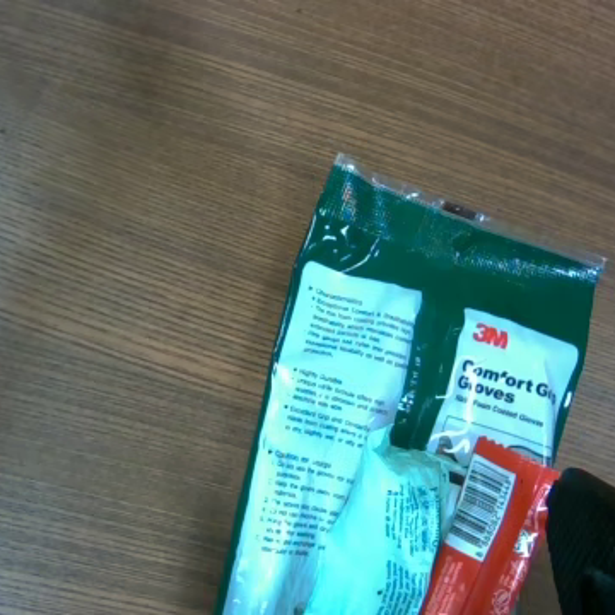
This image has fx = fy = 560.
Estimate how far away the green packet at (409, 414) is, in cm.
24.0
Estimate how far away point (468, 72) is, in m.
0.264
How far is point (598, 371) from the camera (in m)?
0.258
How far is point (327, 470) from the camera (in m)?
0.214
